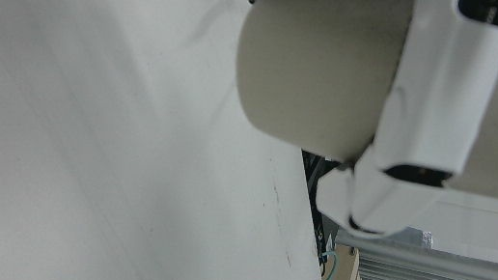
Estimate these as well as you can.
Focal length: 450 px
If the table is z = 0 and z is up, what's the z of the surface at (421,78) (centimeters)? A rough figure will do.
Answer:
23
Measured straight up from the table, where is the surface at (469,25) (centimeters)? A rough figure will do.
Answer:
24
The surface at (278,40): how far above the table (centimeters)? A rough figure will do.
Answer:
19
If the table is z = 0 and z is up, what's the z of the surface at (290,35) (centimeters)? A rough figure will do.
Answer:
19
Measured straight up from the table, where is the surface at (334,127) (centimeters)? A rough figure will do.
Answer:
21
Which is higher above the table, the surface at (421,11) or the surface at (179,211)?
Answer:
surface at (421,11)
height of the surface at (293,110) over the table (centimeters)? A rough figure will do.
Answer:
20
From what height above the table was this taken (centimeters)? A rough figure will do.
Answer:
24
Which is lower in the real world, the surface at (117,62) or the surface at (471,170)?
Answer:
surface at (117,62)
